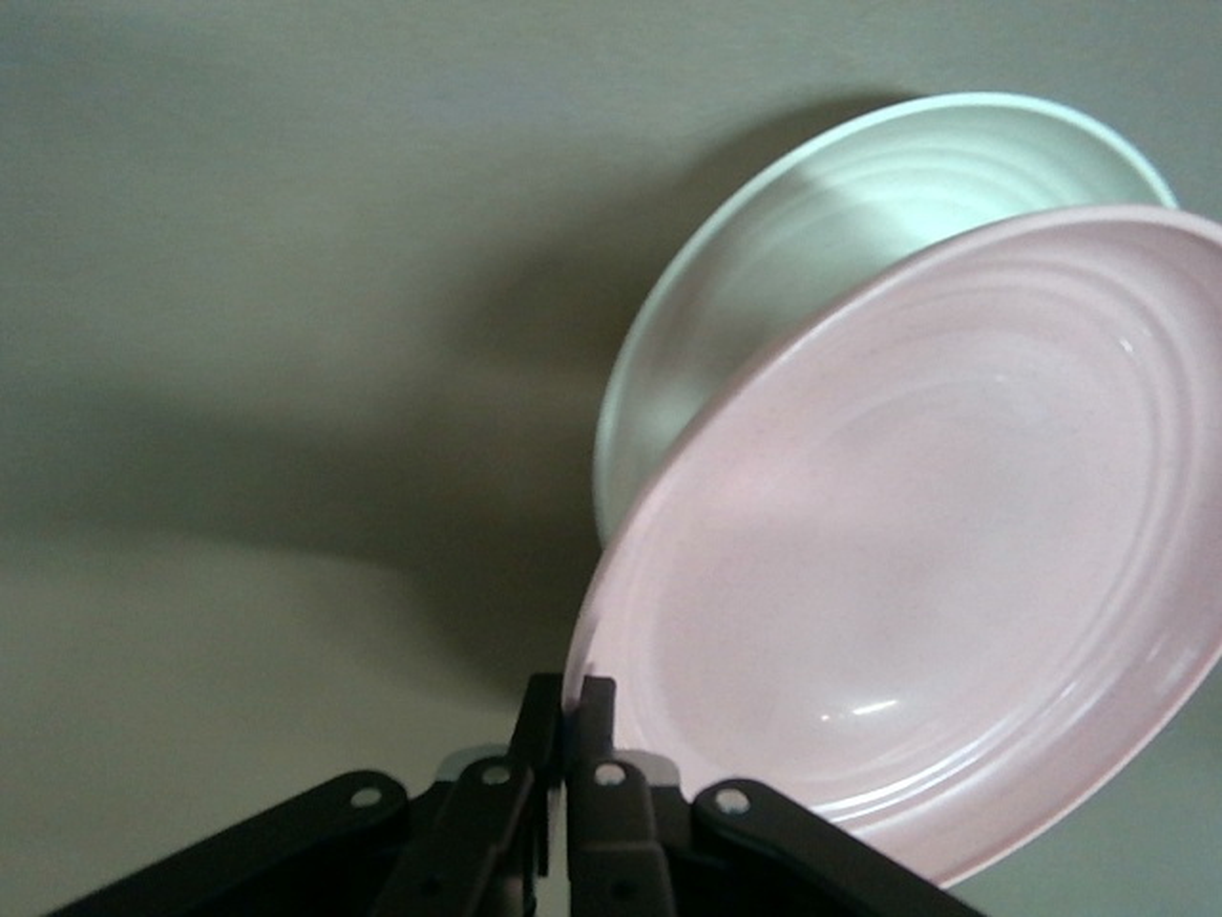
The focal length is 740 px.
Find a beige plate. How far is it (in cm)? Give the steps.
Pixel: (841, 230)
Edge pixels: (602, 403), (1089, 117)
Apparent size = √((1089 − 602)² + (403 − 117)²) = 565 px
Physical size ≈ 14.6 cm
Distance = focal length × physical size / apparent size = 740 × 14.6 / 565 = 19.1 cm
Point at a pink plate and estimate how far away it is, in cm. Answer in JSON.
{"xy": [938, 554], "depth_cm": 19.2}
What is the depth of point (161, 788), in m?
0.25
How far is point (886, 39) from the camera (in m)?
0.19
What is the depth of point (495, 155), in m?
0.19
